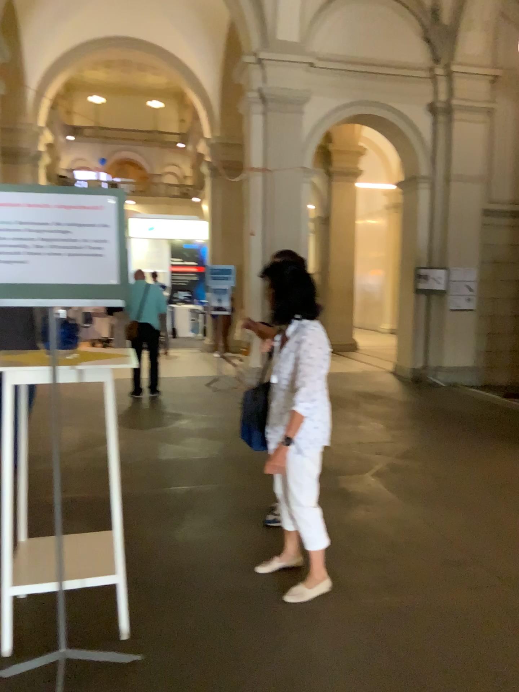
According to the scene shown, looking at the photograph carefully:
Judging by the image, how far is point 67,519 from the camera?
3.56 m

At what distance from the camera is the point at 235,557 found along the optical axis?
122 inches

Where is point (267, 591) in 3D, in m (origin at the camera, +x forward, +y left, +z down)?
(2.75, -0.03, 1.19)

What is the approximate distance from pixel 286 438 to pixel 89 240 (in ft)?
4.13

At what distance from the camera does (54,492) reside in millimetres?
2070

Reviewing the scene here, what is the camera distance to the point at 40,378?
230cm

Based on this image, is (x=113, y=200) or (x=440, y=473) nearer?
(x=113, y=200)

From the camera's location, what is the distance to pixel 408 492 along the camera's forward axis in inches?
163

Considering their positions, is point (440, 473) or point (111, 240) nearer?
point (111, 240)

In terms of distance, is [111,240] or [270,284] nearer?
[111,240]

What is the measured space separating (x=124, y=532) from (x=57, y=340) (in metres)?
1.53

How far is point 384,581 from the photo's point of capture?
2.89m

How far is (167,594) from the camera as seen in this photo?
9.00 ft

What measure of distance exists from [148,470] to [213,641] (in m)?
2.39

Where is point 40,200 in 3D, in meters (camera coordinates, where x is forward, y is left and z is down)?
(1.91, 0.73, -0.48)

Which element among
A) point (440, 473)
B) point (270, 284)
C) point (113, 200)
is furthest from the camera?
point (440, 473)

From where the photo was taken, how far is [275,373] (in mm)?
2729

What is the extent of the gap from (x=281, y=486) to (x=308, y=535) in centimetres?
27

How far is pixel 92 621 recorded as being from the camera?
2.51 m

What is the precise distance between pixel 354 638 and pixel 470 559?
104 centimetres

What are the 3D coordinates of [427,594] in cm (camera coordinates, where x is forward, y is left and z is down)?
(277, -81, 121)

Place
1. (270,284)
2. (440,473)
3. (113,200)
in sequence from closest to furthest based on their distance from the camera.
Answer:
1. (113,200)
2. (270,284)
3. (440,473)

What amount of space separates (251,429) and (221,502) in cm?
127
